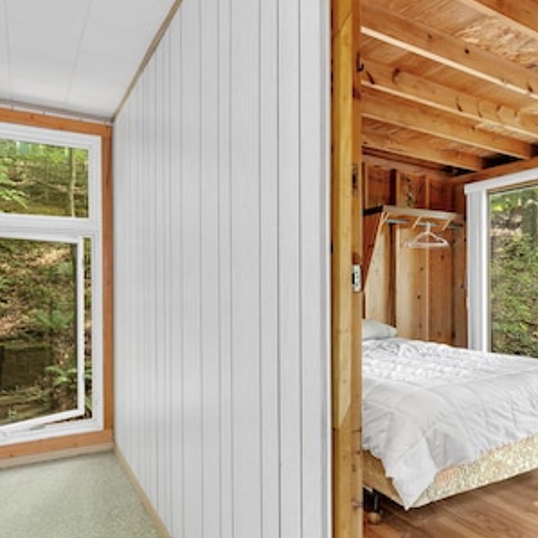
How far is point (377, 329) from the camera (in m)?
4.271
